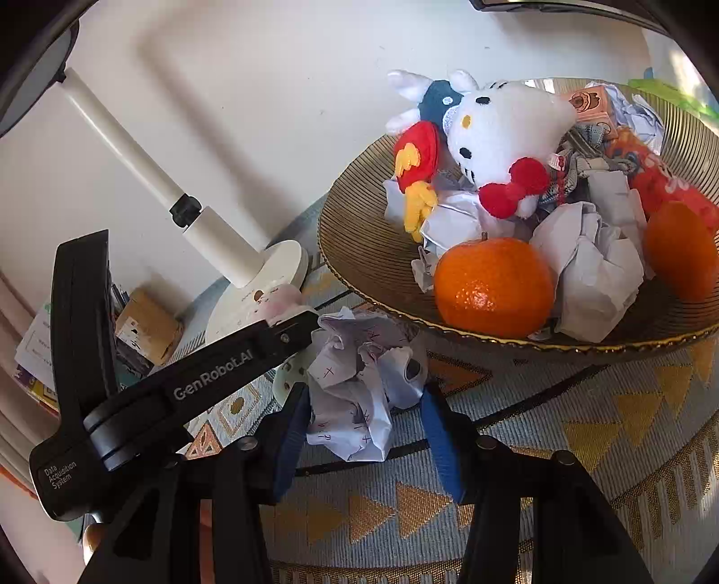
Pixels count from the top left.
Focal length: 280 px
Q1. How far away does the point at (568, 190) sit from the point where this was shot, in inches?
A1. 3.0 in

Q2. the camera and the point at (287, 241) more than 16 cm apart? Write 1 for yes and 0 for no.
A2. 1

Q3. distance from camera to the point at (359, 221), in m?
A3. 0.162 m

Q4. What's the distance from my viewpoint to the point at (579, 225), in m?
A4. 0.061 m

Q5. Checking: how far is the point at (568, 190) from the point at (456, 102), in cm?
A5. 6.2 cm

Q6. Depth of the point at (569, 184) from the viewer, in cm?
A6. 7.6 cm

